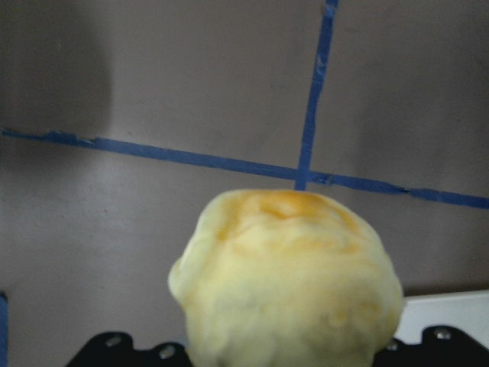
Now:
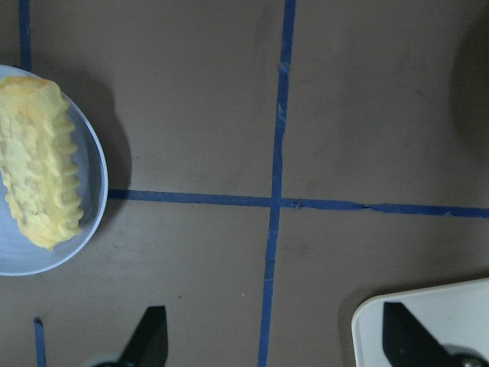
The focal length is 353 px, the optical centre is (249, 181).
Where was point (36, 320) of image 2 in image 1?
[1, 294]
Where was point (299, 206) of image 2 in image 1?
[329, 183]
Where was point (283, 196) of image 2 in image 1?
[311, 168]
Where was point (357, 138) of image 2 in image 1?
[405, 108]
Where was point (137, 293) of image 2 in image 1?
[126, 270]
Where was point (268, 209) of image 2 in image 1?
[293, 182]
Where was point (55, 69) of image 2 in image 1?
out of view
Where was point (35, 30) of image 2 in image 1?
out of view
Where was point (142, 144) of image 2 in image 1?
[151, 89]
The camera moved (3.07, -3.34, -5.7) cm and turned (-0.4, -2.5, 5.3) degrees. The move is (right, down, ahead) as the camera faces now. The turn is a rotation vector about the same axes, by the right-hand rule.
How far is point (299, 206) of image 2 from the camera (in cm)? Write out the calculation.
In image 1: (329, 183)
Lens distortion: small
With the camera's turn undone = (329, 183) rotated by (0.4, 2.5, -5.3) degrees = (345, 172)
Shift in x = 345 - 299 = 46 px
Pixels from centre = 345 - 249 = 96 px
Depth = (focal length · move right - pixels from centre · move ahead) / shift = (353 · 3.07 - 96 · (-5.7)) / 46 = (1083.71 - (-547.2)) / 46 = 1630.91 / 46 = 35.5 cm
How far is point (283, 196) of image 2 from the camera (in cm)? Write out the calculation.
In image 1: (311, 168)
Lens distortion: small
With the camera's turn undone = (311, 168) rotated by (0.4, 2.5, -5.3) degrees = (325, 159)
Shift in x = 325 - 283 = 42 px
Pixels from centre = 325 - 249 = 76 px
Depth = (focal length · move right - pixels from centre · move ahead) / shift = (353 · 3.07 - 76 · (-5.7)) / 42 = (1083.71 - (-433.2)) / 42 = 1516.91 / 42 = 36.1 cm
